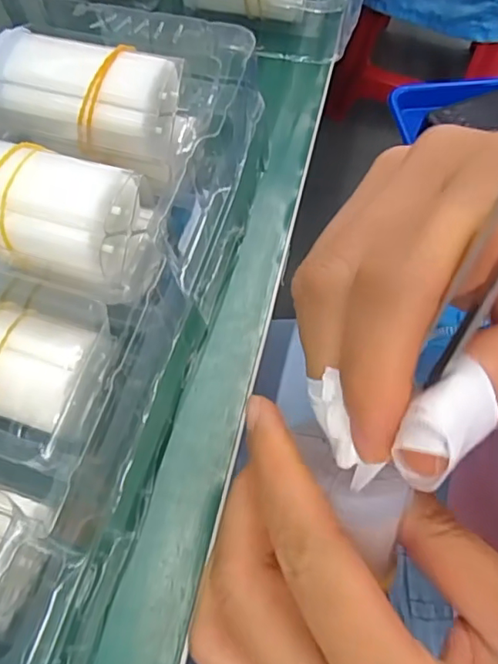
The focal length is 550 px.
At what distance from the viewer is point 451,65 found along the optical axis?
127.4 centimetres

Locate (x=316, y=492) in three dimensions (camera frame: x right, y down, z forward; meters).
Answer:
(0.016, 0.039, 0.146)

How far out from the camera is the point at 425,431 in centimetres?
11.6

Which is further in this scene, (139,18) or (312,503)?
(139,18)

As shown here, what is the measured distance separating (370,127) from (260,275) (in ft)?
3.603

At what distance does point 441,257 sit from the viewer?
0.110 m

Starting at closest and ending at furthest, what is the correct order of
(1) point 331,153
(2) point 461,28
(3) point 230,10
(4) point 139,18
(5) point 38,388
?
(5) point 38,388 < (4) point 139,18 < (3) point 230,10 < (2) point 461,28 < (1) point 331,153

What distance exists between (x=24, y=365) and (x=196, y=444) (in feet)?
0.215

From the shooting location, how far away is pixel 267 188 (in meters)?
0.245

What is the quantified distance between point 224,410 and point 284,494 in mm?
63

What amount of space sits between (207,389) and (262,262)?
6.0 centimetres

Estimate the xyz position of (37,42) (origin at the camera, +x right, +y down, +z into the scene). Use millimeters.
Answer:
(-76, -104, 179)

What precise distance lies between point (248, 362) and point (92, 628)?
9.8cm

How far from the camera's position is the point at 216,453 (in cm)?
19.8

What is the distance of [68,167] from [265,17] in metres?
0.192

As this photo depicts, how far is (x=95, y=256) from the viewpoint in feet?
0.488

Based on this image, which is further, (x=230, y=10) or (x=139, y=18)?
(x=230, y=10)

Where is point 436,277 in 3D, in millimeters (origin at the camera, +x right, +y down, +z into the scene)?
(36, -11, 110)

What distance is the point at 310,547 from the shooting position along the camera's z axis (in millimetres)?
137

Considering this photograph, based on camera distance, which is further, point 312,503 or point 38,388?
point 38,388

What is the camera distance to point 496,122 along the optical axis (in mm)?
617

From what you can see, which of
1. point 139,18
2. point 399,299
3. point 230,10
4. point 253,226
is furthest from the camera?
point 230,10

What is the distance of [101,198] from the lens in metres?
0.149
